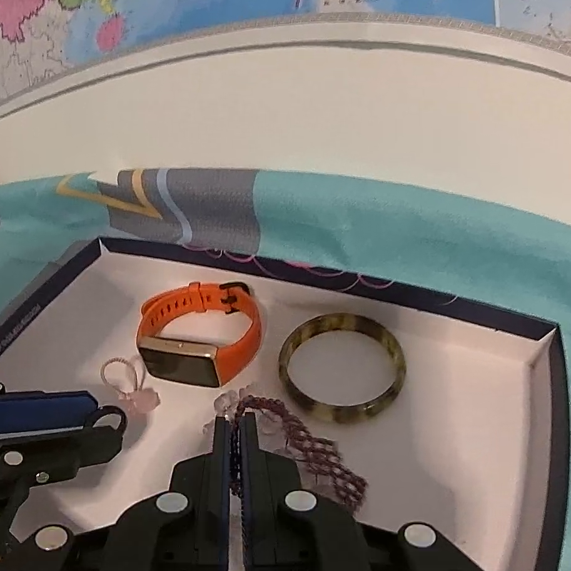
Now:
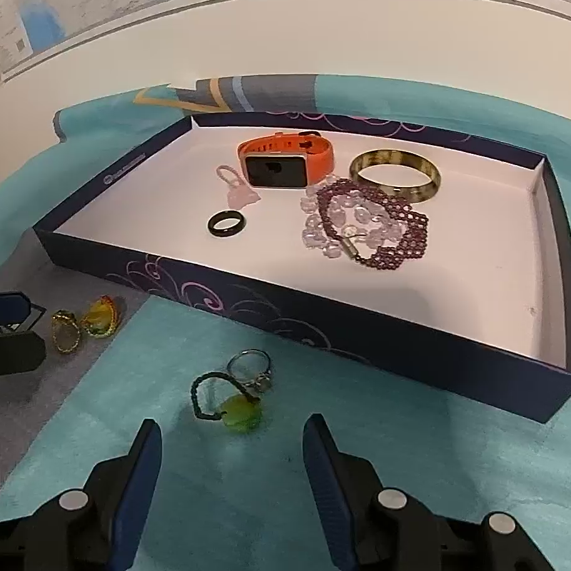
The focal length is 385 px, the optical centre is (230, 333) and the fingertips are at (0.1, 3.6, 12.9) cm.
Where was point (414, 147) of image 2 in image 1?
[377, 309]
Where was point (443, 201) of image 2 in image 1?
[405, 403]
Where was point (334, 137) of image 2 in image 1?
[267, 291]
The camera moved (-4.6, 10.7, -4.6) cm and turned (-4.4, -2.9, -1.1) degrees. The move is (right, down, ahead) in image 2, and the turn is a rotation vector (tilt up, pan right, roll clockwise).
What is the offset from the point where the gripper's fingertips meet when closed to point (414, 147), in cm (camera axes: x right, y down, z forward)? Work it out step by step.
In image 1: (377, 309)
Lens distortion: too large to triangulate
Depth by eye ≈ 22.6 cm
Right of the camera ≈ 13.0 cm
Down from the camera ≈ -13.1 cm
Offset = (right, down, depth) - fingertips = (13.0, -13.1, 22.6) - (0.1, 3.6, 12.9) = (12.9, -16.7, 9.7) cm
Would closing now pinch that exact spot? no
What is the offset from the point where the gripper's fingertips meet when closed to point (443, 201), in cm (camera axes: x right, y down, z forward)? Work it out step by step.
In image 1: (405, 403)
Lens distortion: too large to triangulate
Depth by eye ≈ 20.0 cm
Right of the camera ≈ 13.1 cm
Down from the camera ≈ -8.1 cm
Offset = (right, down, depth) - fingertips = (13.1, -8.1, 20.0) - (0.1, 3.6, 12.9) = (13.0, -11.7, 7.1) cm
Would closing now pinch that exact spot? no
